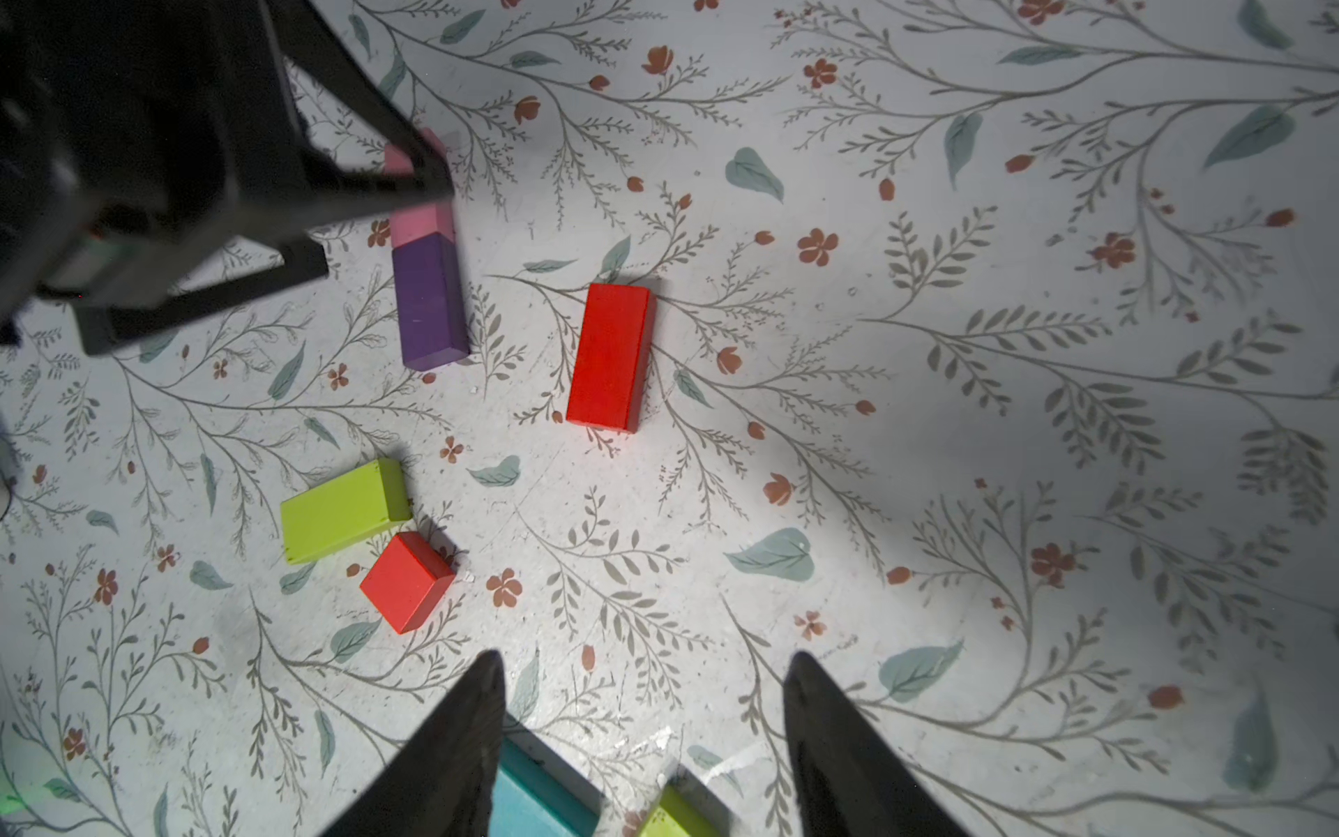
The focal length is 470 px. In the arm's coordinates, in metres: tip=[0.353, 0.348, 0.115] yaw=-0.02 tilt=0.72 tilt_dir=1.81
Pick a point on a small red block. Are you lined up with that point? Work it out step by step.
Small red block: at (406, 580)
Where the gripper would land if it went straight down: (706, 601)
Offset right in the picture: about -0.132 m
Offset up in the picture: about 0.004 m
Picture right, in the arm's axes = (cos(yaw), sin(yaw)) = (cos(-0.02), sin(-0.02)) = (1.000, -0.020)
Picture up, in the arm's axes = (-sin(yaw), cos(yaw)) = (0.020, 1.000)
Move = offset right * picture right + offset up * picture up = -0.132 * (1.000, -0.020) + 0.004 * (0.020, 1.000) = (-0.132, 0.007) m
Goal = tip + move = (0.353, 0.348) + (-0.132, 0.007) = (0.221, 0.355) m
Distance to move = sqrt((-0.132)^2 + 0.007^2) = 0.132 m
Lined up (within 0.02 m)? 0.132 >= 0.02, so no
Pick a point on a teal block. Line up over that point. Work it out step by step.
Teal block: at (537, 797)
Where the gripper would land if it went straight down: (706, 601)
Offset right in the picture: about -0.067 m
Offset up in the picture: about -0.069 m
Picture right, in the arm's axes = (cos(yaw), sin(yaw)) = (cos(-0.02), sin(-0.02)) = (1.000, -0.020)
Picture up, in the arm's axes = (-sin(yaw), cos(yaw)) = (0.020, 1.000)
Move = offset right * picture right + offset up * picture up = -0.067 * (1.000, -0.020) + (-0.069) * (0.020, 1.000) = (-0.068, -0.068) m
Goal = tip + move = (0.353, 0.348) + (-0.068, -0.068) = (0.285, 0.280) m
Distance to move = sqrt((-0.068)^2 + (-0.068)^2) = 0.096 m
Lined up already (within 0.02 m)? 0.096 >= 0.02, so no
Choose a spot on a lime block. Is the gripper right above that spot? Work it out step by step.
Lime block: at (343, 510)
Where the gripper would land if it went straight down: (706, 601)
Offset right in the picture: about -0.171 m
Offset up in the picture: about 0.033 m
Picture right, in the arm's axes = (cos(yaw), sin(yaw)) = (cos(-0.02), sin(-0.02)) = (1.000, -0.020)
Picture up, in the arm's axes = (-sin(yaw), cos(yaw)) = (0.020, 1.000)
Move = offset right * picture right + offset up * picture up = -0.171 * (1.000, -0.020) + 0.033 * (0.020, 1.000) = (-0.170, 0.036) m
Goal = tip + move = (0.353, 0.348) + (-0.170, 0.036) = (0.183, 0.384) m
Distance to move = sqrt((-0.170)^2 + 0.036^2) = 0.174 m
Lined up (within 0.02 m)? 0.174 >= 0.02, so no
